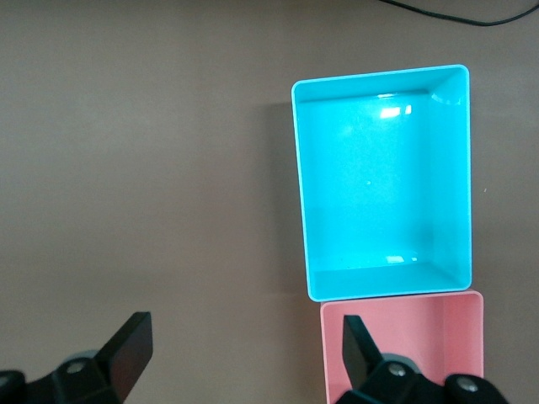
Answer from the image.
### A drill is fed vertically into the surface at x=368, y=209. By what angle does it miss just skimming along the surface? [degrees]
90

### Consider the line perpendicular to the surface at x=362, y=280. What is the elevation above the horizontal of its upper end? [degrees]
2

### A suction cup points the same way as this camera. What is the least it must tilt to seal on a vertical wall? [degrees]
82

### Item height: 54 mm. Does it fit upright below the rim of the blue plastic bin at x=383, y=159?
Yes.

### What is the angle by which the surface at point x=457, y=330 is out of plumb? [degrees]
5

